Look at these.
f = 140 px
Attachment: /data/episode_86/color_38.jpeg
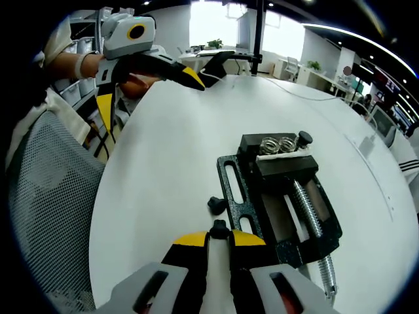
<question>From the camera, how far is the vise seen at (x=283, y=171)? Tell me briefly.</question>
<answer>About 122 millimetres from the camera.</answer>
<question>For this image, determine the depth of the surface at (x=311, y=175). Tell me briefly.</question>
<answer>About 133 millimetres from the camera.</answer>
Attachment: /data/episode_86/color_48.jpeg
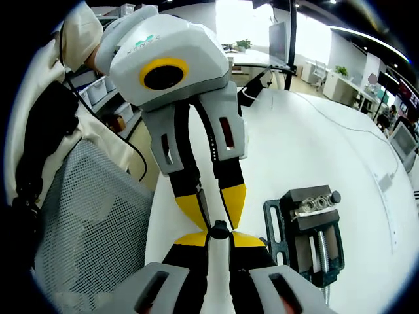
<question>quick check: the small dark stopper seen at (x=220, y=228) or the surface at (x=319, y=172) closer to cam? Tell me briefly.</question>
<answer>It looks like the small dark stopper seen at (x=220, y=228) is nearer.</answer>
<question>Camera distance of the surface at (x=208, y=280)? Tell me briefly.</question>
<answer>138 millimetres from the camera.</answer>
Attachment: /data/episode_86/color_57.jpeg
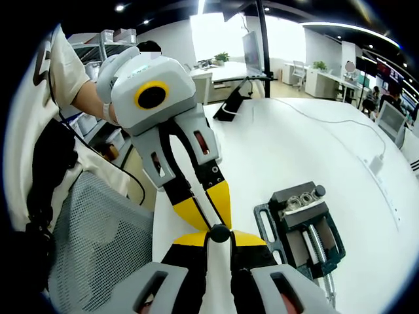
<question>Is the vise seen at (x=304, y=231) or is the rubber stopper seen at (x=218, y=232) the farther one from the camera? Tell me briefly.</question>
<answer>The vise sits farther back.</answer>
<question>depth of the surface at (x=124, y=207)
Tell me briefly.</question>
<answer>It's about 200 millimetres away.</answer>
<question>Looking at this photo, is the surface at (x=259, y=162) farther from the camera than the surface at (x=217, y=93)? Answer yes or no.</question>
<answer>no</answer>
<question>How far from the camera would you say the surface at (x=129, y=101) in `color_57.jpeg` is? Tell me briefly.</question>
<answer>The depth is 78 millimetres.</answer>
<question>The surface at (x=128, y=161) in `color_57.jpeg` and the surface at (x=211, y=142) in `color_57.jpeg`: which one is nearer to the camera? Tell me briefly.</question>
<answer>The surface at (x=211, y=142) in `color_57.jpeg` is closer.</answer>
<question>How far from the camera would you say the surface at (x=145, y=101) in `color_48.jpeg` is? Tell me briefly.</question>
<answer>Around 81 millimetres.</answer>
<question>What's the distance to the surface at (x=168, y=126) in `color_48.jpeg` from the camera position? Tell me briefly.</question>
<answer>106 millimetres.</answer>
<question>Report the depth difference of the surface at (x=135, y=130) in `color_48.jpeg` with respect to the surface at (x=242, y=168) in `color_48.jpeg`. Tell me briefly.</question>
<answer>Around 1471 millimetres, I think.</answer>
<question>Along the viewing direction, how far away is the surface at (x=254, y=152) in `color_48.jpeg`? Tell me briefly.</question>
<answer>That's 278 millimetres.</answer>
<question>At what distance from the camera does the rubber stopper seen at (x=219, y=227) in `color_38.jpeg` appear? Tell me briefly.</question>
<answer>119 millimetres.</answer>
